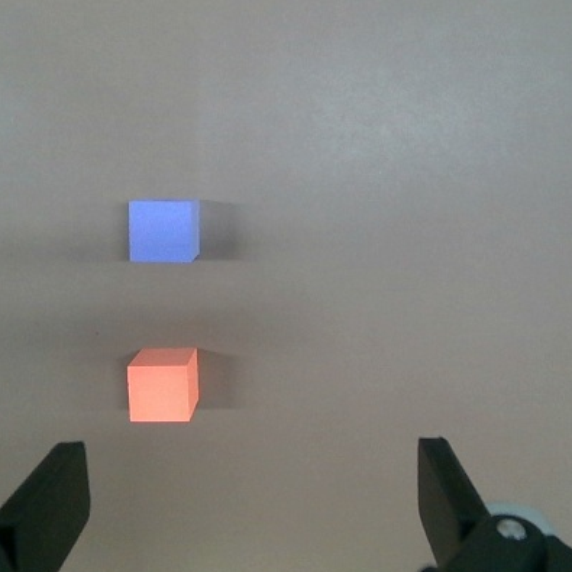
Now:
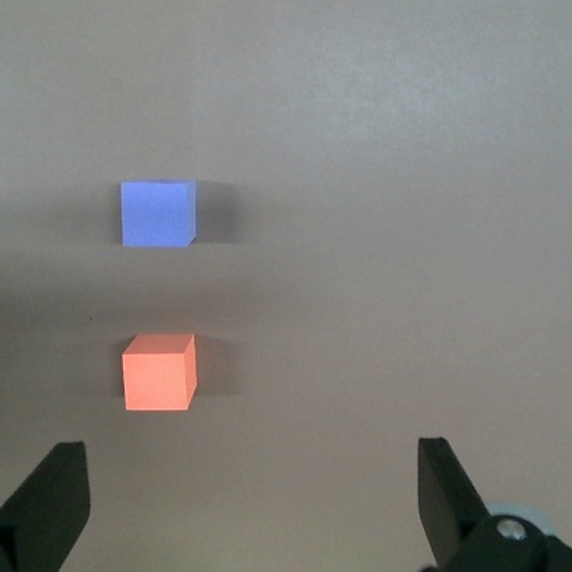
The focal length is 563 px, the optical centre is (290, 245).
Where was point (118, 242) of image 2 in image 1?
[125, 258]
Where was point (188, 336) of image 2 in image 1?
[191, 350]
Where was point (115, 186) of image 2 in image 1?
[123, 204]
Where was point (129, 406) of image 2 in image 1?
[133, 417]
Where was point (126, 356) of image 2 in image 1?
[131, 369]
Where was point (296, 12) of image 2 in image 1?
[295, 42]
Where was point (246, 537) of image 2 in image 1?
[246, 551]
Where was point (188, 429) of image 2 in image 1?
[190, 441]
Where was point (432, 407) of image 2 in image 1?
[427, 420]
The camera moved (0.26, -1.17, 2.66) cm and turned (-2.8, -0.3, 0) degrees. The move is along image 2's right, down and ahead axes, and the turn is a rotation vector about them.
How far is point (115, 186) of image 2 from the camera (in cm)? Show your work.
In image 1: (123, 204)
Lens distortion: small
Without the rotation = (123, 204) rotated by (2.8, 0.3, 0) degrees = (125, 176)
Parallax in x = 125 - 115 = 10 px
Pixels from centre = 125 - 290 = -165 px
Depth = (focal length · move right - pixels from centre · move ahead) / parallax = (563 · 0.26 - (-165) · 2.66) / 10 = (146.38 - (-438.9)) / 10 = 585.28 / 10 = 58.5 cm
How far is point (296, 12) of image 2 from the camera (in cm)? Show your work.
In image 1: (295, 42)
Lens distortion: small
Without the rotation = (295, 42) rotated by (2.8, 0.3, 0) degrees = (298, 10)
Parallax in x = 298 - 296 = 2 px, too small to triangulate
Depth ≈ 54.5 cm
